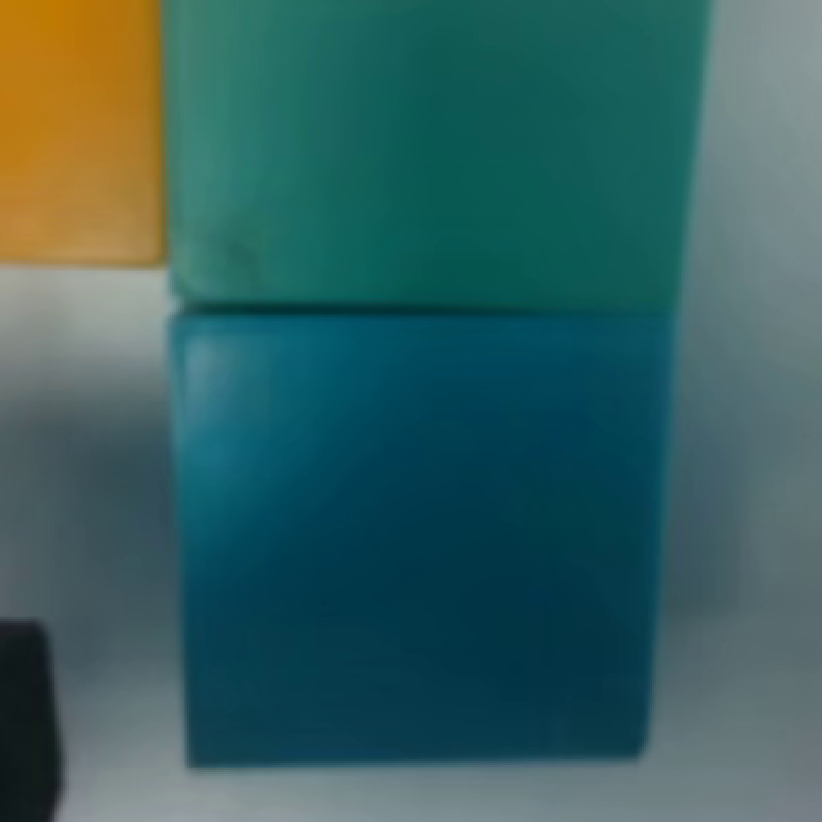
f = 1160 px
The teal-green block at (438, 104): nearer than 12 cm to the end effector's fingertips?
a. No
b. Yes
b
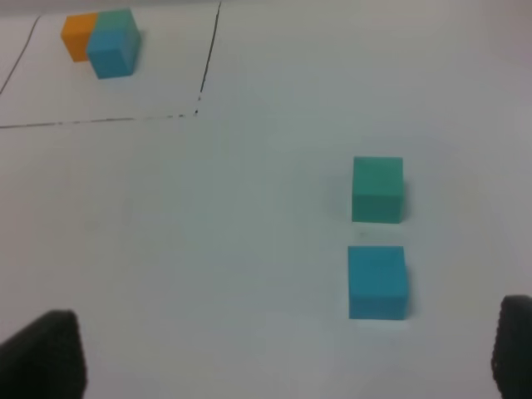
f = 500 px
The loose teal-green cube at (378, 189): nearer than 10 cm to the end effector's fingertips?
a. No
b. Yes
a
